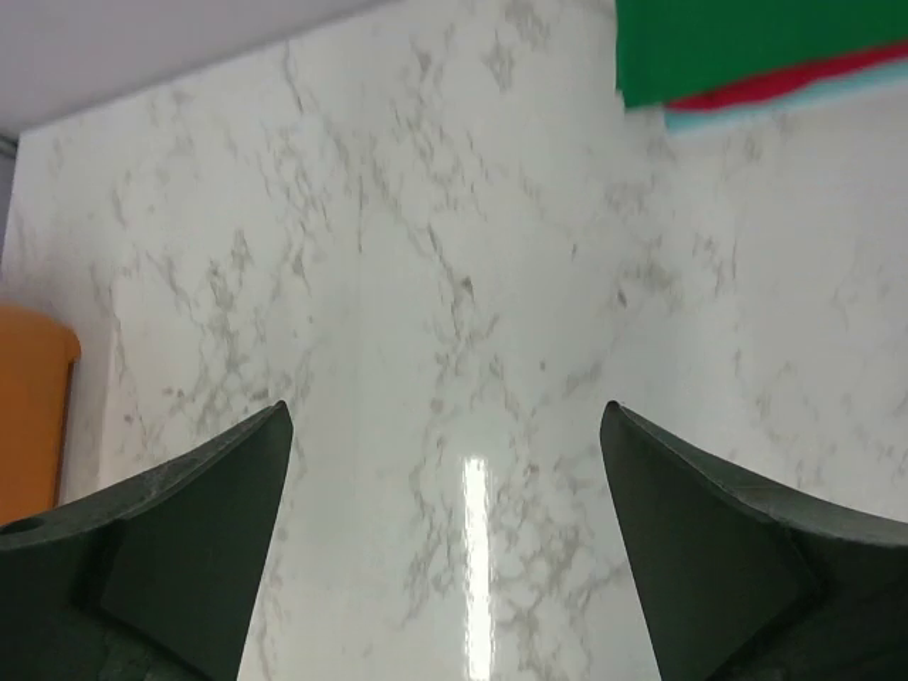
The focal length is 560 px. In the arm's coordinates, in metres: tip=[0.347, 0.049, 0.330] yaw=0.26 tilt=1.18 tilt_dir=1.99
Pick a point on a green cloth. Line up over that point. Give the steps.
Green cloth: at (683, 48)
Going straight down, the gripper lands at: (595, 470)
Error right in the picture ≈ 0.096 m
Error up in the picture ≈ 0.296 m
Picture right, in the arm's axes = (cos(yaw), sin(yaw)) = (cos(0.26), sin(0.26)) = (0.966, 0.257)
Picture up, in the arm's axes = (-sin(yaw), cos(yaw)) = (-0.257, 0.966)
Move = error right × picture right + error up × picture up = 0.096 × (0.966, 0.257) + 0.296 × (-0.257, 0.966) = (0.017, 0.311) m
Goal = tip + move = (0.347, 0.049) + (0.017, 0.311) = (0.364, 0.360) m
Distance to move = √(0.017² + 0.311²) = 0.311 m
Already lined up (within 0.02 m)? 0.311 ≥ 0.02, so no
